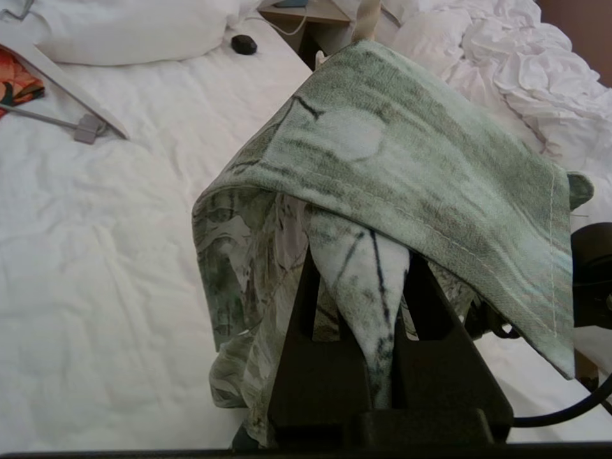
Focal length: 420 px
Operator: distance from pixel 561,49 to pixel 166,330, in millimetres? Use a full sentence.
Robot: Pixel 561,49 and pixel 166,330 are 1655mm apart.
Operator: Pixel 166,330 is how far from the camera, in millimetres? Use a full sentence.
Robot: The z-distance from the camera to pixel 166,330 is 490mm.
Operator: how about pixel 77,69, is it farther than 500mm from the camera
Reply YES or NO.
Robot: YES
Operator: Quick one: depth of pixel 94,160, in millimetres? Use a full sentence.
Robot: Pixel 94,160 sits 661mm from the camera.
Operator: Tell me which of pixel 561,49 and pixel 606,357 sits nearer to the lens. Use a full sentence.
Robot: Between pixel 561,49 and pixel 606,357, the one that comes first in depth is pixel 606,357.
